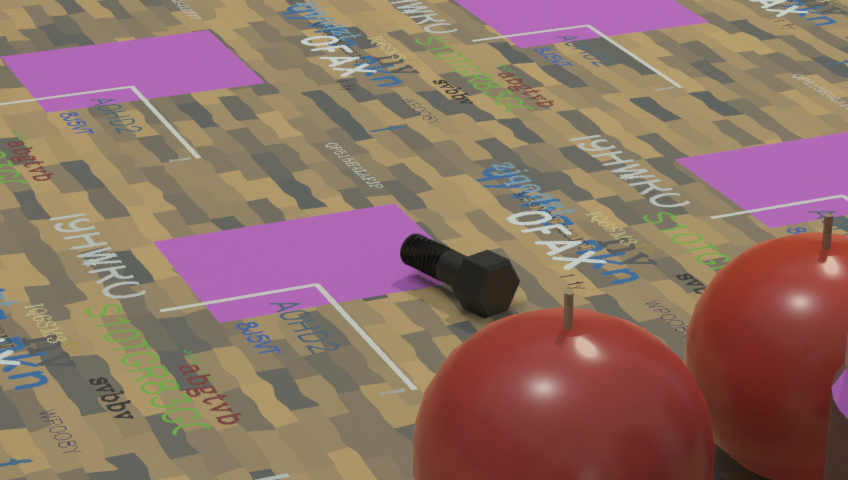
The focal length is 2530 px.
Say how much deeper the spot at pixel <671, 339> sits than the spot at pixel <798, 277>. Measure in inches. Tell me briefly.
Depth difference is 4.7 in.
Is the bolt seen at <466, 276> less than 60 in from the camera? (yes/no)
yes
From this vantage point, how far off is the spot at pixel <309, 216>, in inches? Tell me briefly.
Approximately 36.5 in.
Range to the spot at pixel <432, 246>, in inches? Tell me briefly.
Around 34.1 in.
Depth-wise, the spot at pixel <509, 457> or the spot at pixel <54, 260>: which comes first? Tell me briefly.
The closer one is the spot at pixel <509, 457>.
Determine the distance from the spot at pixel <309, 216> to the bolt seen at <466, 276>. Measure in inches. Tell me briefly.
roughly 4.0 in
